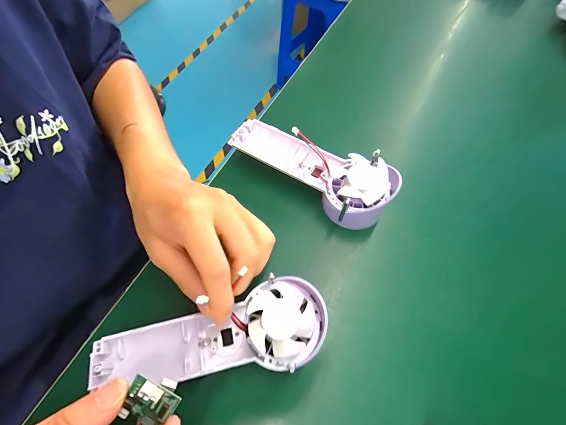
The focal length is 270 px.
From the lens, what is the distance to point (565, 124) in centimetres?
38.5

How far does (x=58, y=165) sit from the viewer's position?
22.3 centimetres

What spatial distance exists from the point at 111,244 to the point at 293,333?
216mm

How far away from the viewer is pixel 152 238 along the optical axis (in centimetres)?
20.4

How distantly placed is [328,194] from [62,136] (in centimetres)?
22.9

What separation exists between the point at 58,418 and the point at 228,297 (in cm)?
10.4

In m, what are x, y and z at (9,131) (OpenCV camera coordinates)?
(-0.202, -0.059, 0.201)

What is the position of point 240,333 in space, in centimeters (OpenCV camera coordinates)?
(-3.3, 9.5, 21.2)

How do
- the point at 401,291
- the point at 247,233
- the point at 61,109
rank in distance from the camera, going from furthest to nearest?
the point at 401,291, the point at 61,109, the point at 247,233

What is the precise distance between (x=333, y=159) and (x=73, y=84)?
0.824 ft

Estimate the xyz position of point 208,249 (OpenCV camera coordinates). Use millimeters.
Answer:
(-47, 24, 174)

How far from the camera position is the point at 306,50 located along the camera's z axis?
1457 millimetres

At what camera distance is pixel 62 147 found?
0.22 m

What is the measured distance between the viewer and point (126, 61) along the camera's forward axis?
0.32m

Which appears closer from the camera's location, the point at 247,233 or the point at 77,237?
the point at 247,233

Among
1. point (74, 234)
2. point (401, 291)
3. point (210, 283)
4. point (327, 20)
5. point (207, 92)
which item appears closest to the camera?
point (210, 283)

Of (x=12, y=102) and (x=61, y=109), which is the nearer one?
(x=12, y=102)

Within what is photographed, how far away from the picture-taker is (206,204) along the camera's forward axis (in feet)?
0.62

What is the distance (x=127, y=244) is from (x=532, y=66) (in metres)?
0.64

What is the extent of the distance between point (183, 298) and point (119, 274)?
0.335 feet

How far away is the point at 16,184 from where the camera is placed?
8.44 inches

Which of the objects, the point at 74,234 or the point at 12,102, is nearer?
the point at 12,102

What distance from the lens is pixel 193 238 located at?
177mm
